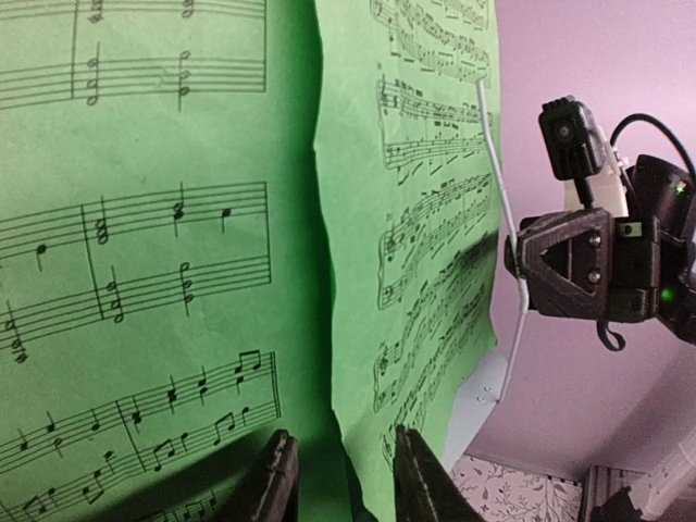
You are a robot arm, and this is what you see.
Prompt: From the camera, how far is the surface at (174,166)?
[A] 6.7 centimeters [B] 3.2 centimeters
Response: [A] 6.7 centimeters

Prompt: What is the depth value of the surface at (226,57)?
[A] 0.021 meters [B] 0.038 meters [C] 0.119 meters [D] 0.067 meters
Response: [D] 0.067 meters

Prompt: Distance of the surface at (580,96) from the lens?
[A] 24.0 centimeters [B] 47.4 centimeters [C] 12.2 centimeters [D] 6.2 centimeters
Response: [B] 47.4 centimeters

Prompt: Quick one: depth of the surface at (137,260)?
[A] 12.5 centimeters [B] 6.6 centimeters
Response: [B] 6.6 centimeters

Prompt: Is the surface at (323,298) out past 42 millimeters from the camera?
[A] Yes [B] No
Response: [A] Yes

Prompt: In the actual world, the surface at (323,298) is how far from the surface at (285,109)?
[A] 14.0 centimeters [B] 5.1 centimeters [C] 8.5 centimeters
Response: [B] 5.1 centimeters

